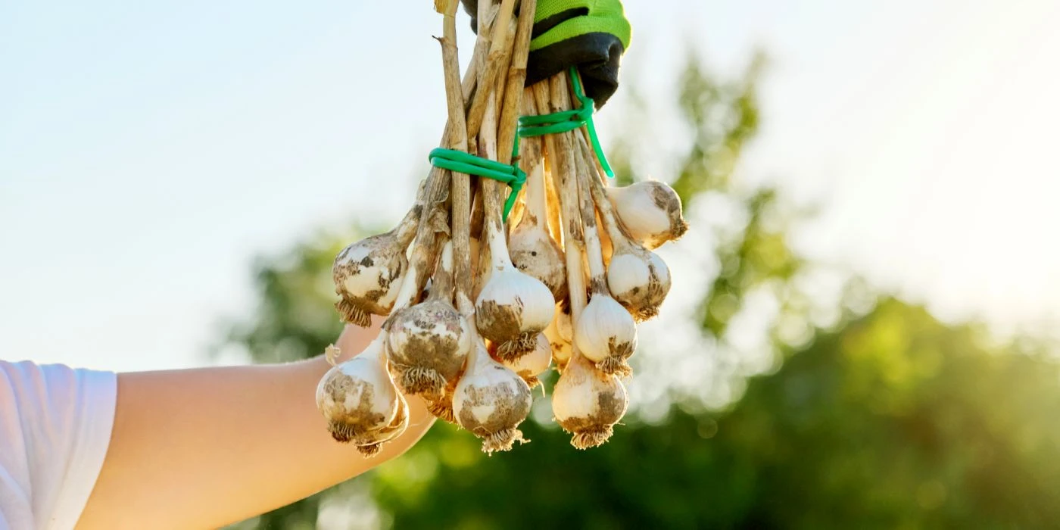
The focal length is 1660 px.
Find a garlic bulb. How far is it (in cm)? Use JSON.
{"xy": [602, 309], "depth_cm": 107.0}
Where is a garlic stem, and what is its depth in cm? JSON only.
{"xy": [566, 188], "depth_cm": 113.4}
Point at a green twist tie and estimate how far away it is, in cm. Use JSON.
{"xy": [566, 123], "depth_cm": 113.6}
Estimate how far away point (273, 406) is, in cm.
133.3
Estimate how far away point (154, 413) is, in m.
1.296
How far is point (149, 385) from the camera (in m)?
1.305
